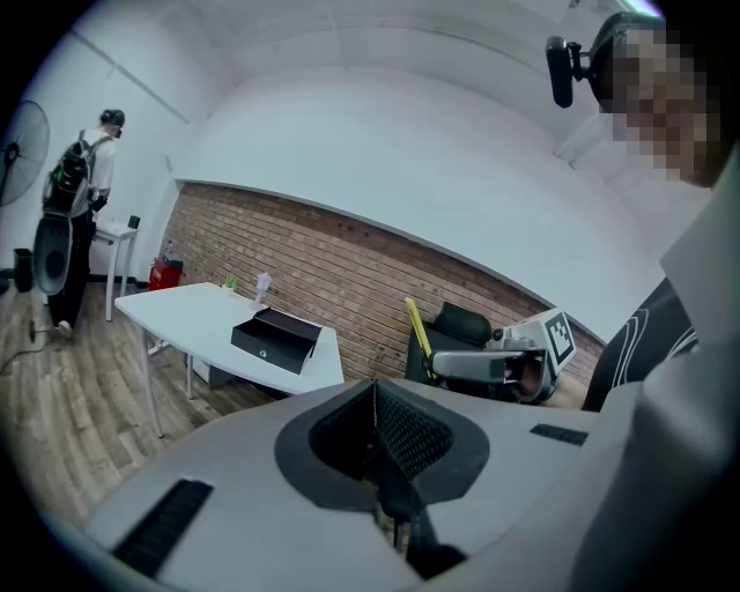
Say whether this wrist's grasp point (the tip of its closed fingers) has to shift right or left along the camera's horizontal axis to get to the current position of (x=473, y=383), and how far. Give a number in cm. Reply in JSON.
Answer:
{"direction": "right", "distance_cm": 9.6}

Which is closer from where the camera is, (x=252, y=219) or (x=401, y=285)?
(x=401, y=285)

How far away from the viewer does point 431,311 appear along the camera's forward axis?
40.50 inches

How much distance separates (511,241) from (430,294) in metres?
0.605

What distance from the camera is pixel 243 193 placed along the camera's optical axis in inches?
45.54

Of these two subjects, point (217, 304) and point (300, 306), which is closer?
point (217, 304)

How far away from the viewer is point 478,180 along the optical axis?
2.866ft

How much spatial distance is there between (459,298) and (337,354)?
31.16 inches

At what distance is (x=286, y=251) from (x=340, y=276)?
1.430 ft

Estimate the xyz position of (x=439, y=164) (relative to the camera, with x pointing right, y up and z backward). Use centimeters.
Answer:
(43.0, 80.9, -89.1)

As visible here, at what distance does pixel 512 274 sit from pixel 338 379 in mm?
1075

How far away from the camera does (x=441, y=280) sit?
1.025 metres

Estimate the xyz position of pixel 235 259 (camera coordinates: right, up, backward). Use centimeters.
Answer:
(-105.8, 28.0, -115.6)

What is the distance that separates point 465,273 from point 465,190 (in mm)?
514

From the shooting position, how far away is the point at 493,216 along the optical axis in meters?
0.870

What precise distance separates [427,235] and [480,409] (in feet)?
3.169

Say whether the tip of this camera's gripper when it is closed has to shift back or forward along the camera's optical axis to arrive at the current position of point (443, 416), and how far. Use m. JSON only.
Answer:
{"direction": "back", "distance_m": 0.051}

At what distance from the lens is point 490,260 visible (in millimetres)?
875

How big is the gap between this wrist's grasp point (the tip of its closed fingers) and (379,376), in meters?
1.051

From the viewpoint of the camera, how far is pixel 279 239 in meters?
1.122

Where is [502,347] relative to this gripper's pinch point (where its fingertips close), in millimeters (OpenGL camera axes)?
(168, -16, -85)

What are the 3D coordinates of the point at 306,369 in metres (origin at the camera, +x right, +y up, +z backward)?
(-0.197, -0.231, -0.502)

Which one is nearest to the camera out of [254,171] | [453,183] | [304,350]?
[304,350]

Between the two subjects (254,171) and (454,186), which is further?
(254,171)

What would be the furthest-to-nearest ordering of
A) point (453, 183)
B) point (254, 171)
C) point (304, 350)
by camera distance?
point (254, 171) → point (453, 183) → point (304, 350)

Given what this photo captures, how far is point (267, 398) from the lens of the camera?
42.46 inches

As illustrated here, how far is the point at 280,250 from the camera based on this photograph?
1.120 metres
